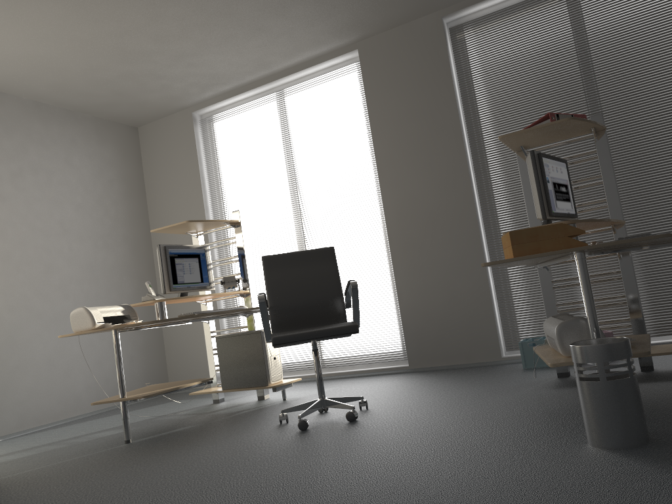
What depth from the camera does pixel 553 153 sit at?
14.9 ft

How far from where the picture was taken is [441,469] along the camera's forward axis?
83.4 inches

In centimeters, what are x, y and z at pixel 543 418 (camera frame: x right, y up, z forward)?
(94, -76, 265)

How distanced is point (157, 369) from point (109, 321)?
2452 mm

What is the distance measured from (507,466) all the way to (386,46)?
4045 mm

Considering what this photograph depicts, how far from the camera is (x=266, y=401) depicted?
458 cm

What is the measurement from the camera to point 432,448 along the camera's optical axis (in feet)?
7.95

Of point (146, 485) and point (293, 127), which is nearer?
point (146, 485)

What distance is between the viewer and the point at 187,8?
14.1 ft

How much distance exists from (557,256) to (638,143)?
218cm

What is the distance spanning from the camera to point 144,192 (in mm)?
6505

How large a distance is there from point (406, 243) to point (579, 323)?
2.63 m

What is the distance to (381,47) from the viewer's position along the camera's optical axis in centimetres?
518

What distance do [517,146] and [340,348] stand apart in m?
2.61

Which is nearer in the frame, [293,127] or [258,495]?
[258,495]

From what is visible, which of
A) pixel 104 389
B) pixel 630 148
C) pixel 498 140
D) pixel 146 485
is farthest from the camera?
pixel 104 389

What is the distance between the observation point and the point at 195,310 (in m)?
6.16

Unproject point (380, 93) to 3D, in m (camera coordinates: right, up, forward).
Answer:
(0.40, 1.41, 5.18)

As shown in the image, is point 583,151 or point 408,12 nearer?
point 583,151

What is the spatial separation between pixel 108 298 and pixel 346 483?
4.37 m

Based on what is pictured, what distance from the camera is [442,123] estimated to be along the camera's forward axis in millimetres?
4904

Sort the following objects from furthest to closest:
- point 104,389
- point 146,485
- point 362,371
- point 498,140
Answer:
point 104,389 → point 362,371 → point 498,140 → point 146,485

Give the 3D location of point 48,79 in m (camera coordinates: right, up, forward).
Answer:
(-2.51, 1.51, 5.09)
